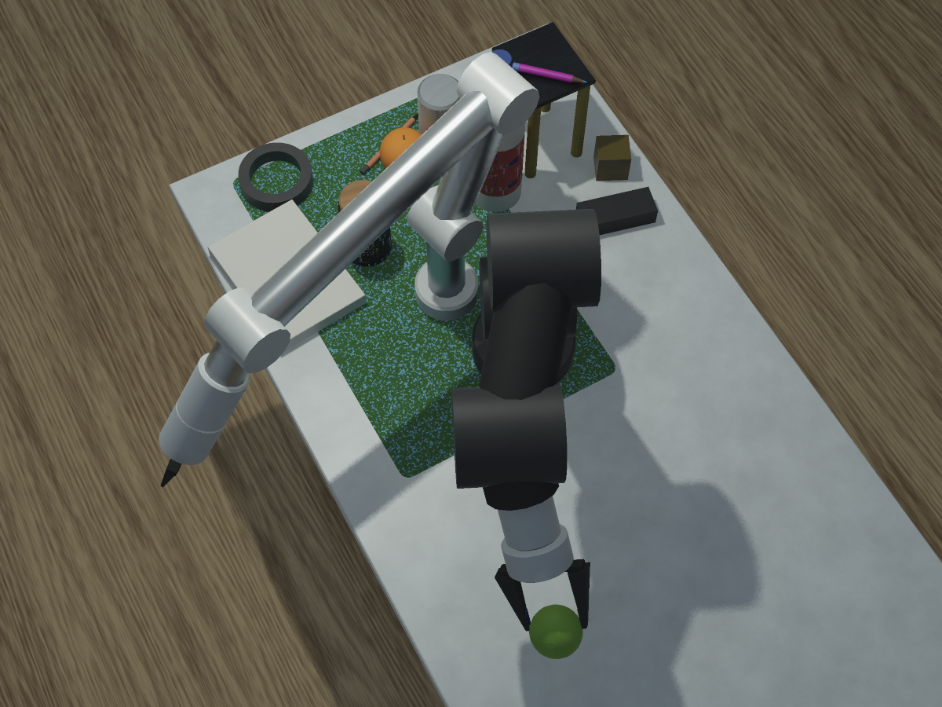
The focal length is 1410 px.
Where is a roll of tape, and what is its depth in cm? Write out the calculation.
Pixel: (271, 155)
Endpoints: (240, 184), (311, 167)
Span in pixels = √((311 − 240)² + (184 − 167)²) = 73 px
Actual span ≈ 10.6 cm
Distance from the camera = focal length × actual span / span in pixels = 1410 × 10.6 / 73 = 204.7 cm
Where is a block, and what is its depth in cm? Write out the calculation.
Pixel: (622, 210)
Endpoints: (613, 195), (621, 229)
Span in pixels = √((621 − 613)² + (229 − 195)²) = 35 px
Actual span ≈ 5.2 cm
Distance from the camera = focal length × actual span / span in pixels = 1410 × 5.2 / 35 = 209.5 cm
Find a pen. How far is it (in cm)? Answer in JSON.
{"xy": [545, 73], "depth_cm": 196.0}
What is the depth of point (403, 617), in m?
1.793
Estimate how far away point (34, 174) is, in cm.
309.2
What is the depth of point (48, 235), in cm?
301.9
